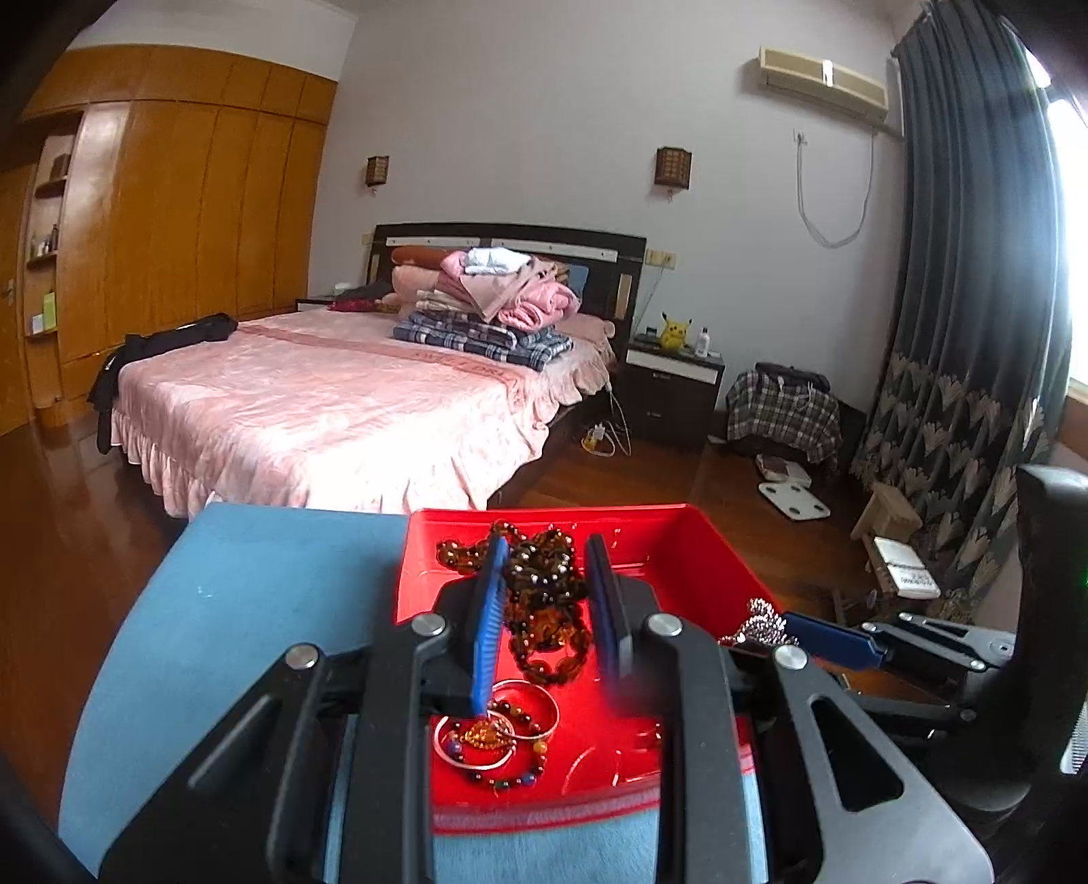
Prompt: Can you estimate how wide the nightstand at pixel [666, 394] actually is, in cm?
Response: That'd be about 49.5cm.

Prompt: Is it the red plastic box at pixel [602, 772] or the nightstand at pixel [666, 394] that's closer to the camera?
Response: Going with the red plastic box.

